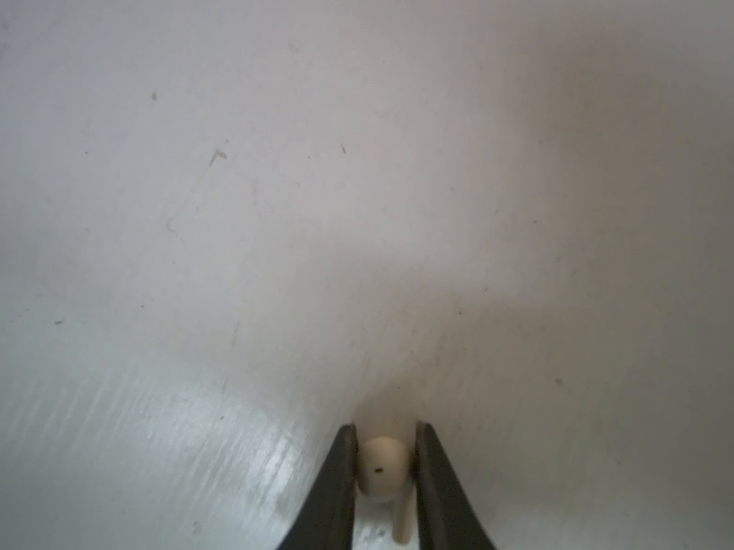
Estimate the true distance between the spot at x=166, y=443 and the spot at x=561, y=484.

126 mm

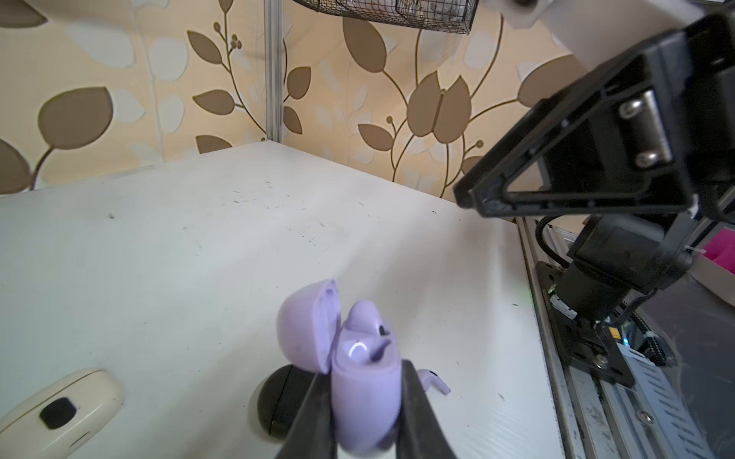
Estimate the true distance between the spot at x=495, y=423 and the spot at x=128, y=318.

344 mm

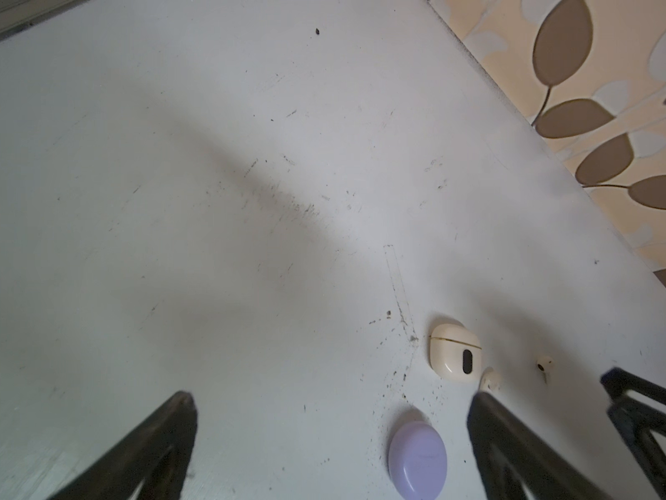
Estimate the true distance between the spot at x=142, y=252 and the spot at x=205, y=159.

75 mm

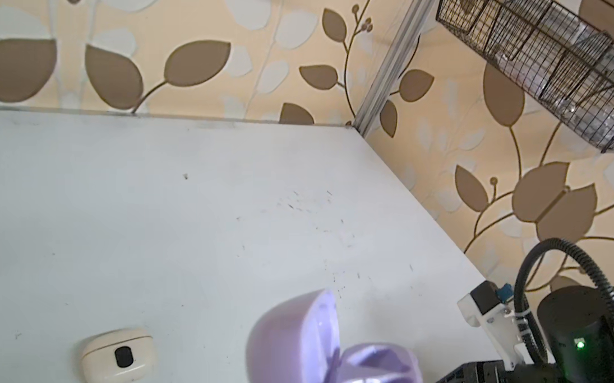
Estimate the true distance between the spot at x=488, y=325 and the spot at x=139, y=273.

388 mm

